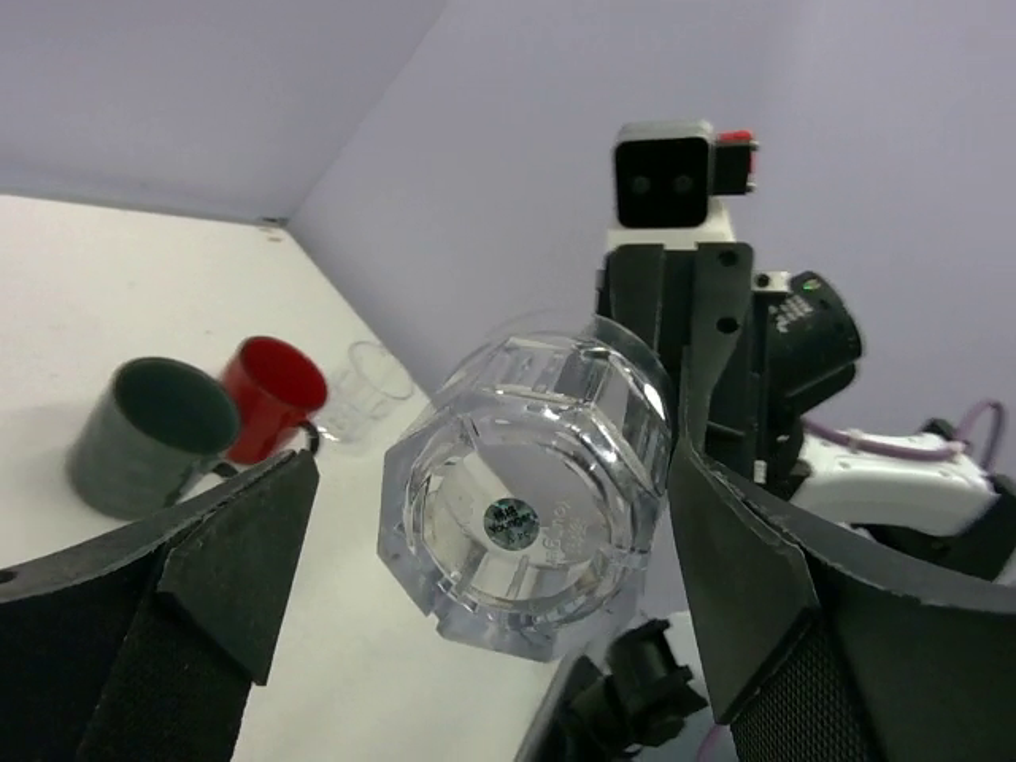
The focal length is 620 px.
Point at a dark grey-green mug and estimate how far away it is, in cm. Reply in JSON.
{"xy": [164, 421], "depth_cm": 47.7}
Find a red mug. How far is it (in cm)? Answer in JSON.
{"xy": [288, 377], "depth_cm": 58.3}
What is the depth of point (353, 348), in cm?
78.1
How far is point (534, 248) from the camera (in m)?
0.87
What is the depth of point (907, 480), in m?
0.41
